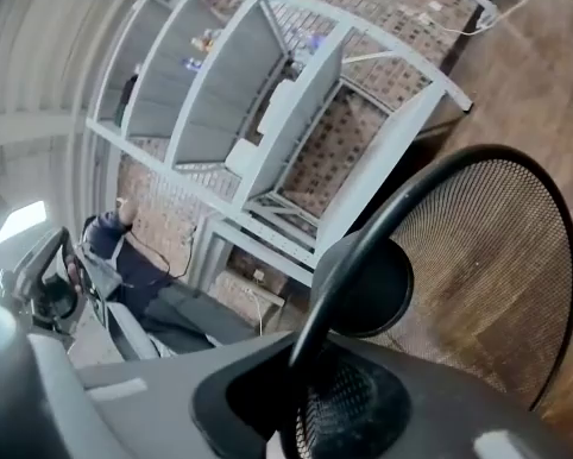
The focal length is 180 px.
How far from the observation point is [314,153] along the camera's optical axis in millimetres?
1170

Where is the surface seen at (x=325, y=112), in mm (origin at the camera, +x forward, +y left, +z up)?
(1058, -234, 774)

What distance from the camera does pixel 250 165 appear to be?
68.4cm

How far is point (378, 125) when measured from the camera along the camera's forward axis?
3.267ft

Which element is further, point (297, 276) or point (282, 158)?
point (282, 158)

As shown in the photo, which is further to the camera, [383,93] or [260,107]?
[260,107]

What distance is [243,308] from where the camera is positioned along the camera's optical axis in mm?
1838

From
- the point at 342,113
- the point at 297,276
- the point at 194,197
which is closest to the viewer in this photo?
the point at 297,276

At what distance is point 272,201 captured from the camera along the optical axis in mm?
1291

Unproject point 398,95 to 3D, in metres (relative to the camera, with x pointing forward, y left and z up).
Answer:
(0.896, -0.697, 0.900)

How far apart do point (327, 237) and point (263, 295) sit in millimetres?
1147

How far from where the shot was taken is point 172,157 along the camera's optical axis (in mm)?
748

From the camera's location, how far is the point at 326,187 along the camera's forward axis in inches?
48.17

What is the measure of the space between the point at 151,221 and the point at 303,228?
5.299 ft

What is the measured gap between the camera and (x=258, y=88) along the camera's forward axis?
1.03 m

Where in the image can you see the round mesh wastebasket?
(490, 278)

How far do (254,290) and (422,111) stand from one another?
172.6 centimetres

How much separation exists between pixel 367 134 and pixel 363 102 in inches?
8.51
